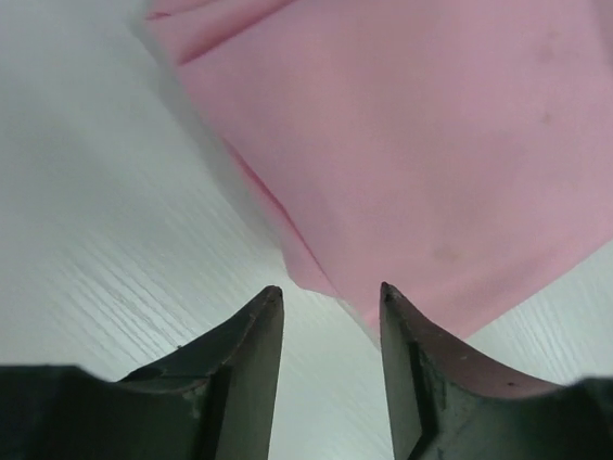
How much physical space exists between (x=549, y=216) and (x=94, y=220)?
239 mm

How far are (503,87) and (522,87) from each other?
0.011 metres

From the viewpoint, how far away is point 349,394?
0.796 feet

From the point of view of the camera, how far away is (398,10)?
19.4cm

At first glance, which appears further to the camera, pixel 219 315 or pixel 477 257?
pixel 477 257

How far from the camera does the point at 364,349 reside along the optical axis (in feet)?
0.776

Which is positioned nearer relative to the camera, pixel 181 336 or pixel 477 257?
pixel 181 336

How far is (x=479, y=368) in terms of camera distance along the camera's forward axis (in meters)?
0.074

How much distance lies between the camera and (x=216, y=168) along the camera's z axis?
196mm

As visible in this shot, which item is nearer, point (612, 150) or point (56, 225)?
point (56, 225)

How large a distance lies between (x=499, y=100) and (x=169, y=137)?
0.164 metres

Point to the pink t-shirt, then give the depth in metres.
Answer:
(441, 142), 0.214 metres

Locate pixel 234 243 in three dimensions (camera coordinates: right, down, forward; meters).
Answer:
(-0.034, 0.007, 0.206)

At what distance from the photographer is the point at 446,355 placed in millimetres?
83

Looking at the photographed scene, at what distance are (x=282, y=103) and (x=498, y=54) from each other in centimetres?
11.2

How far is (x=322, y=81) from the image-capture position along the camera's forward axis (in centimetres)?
19.6

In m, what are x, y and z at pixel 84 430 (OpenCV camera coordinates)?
(-0.020, 0.018, 0.038)

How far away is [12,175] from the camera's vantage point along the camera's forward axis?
0.592ft
